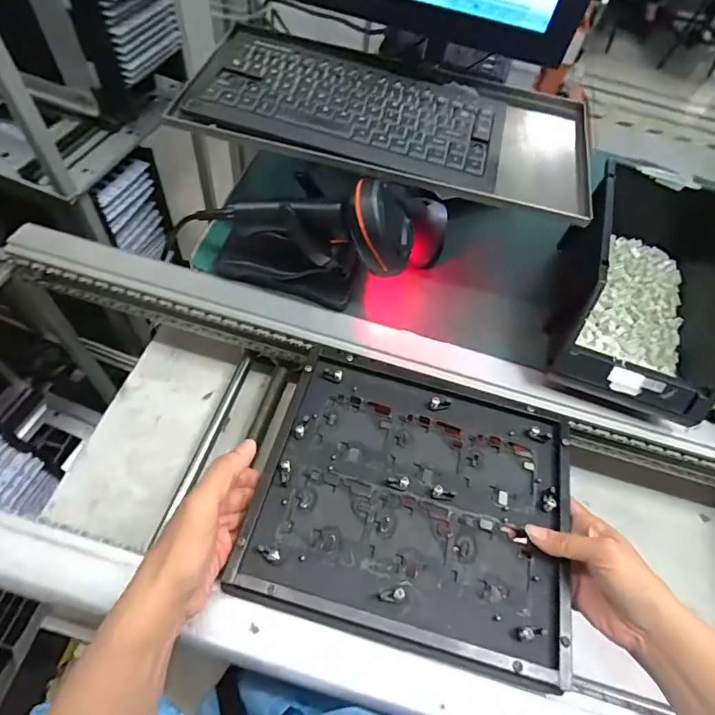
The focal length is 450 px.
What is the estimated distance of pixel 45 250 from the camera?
0.493 meters

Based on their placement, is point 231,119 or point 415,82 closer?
point 231,119

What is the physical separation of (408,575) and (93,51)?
2.337 feet

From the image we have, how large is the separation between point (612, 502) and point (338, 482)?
34.7 cm

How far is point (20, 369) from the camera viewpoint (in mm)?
1015

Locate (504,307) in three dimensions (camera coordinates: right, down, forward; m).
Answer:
(0.171, -0.058, 0.526)

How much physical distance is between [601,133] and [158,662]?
244.8 centimetres

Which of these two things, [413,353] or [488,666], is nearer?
[488,666]

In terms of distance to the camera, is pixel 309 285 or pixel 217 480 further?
pixel 309 285

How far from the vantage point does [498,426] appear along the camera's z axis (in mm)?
450

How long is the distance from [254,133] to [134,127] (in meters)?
0.356

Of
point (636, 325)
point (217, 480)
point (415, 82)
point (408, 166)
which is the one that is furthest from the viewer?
point (636, 325)

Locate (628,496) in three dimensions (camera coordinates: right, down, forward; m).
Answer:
(0.323, 0.165, 0.540)

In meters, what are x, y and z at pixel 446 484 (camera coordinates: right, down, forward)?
(0.081, 0.116, 0.415)

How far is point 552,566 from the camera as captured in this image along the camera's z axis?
379 mm

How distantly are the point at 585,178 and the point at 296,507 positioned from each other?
408 millimetres

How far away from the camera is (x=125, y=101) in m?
0.632

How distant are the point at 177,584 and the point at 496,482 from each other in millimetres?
280

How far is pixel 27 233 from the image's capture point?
503mm

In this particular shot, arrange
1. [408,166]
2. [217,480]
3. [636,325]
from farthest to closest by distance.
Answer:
[636,325] > [408,166] > [217,480]

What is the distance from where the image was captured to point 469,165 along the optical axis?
0.415m

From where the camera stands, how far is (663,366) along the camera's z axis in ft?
1.630

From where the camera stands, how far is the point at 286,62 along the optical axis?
0.459 m
